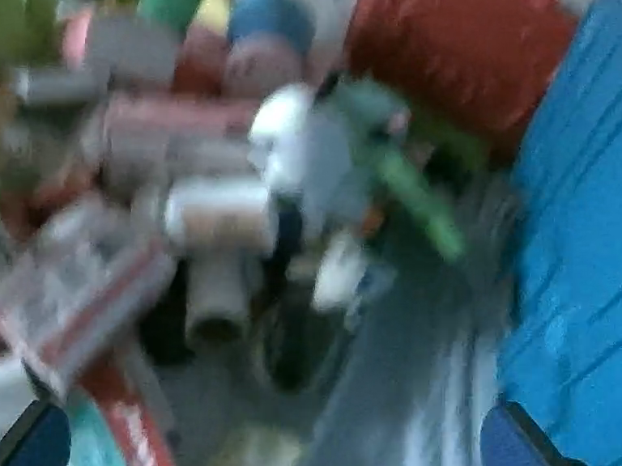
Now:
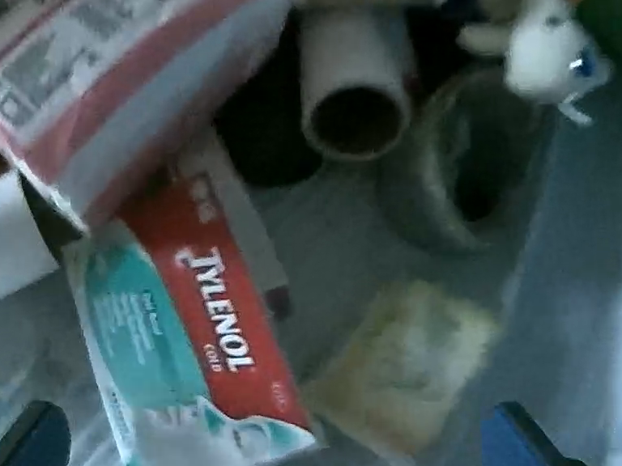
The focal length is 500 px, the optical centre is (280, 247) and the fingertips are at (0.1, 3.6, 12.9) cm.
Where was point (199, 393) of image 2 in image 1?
out of view
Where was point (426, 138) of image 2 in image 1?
[258, 340]
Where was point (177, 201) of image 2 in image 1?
[114, 378]
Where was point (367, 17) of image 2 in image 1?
[225, 261]
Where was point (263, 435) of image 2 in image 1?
out of view
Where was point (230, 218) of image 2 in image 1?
[144, 391]
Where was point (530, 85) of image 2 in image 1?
[324, 305]
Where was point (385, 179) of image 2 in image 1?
[238, 357]
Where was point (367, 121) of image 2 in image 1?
[223, 330]
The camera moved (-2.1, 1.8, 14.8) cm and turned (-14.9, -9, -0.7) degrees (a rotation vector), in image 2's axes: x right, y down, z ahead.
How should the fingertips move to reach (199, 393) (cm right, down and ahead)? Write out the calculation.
Match in image 1: out of view, so can't triangulate
Depth by eye: about 16.5 cm
Right of the camera: about -2.8 cm
Down from the camera: about 5.0 cm
From the fingertips = (right, down, depth) - fingertips = (-2.8, 5.0, 16.5) - (0.1, 3.6, 12.9) = (-2.9, 1.4, 3.6) cm
Between the fingers? no
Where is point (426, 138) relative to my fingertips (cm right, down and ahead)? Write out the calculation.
Match in image 1: (258, 340)
Lens distortion: too large to triangulate
Depth by eye: about 19.3 cm
Right of the camera: about 5.9 cm
Down from the camera: about -4.4 cm
From the fingertips = (right, down, depth) - fingertips = (5.9, -4.4, 19.3) - (0.1, 3.6, 12.9) = (5.8, -8.0, 6.4) cm
Between the fingers? no
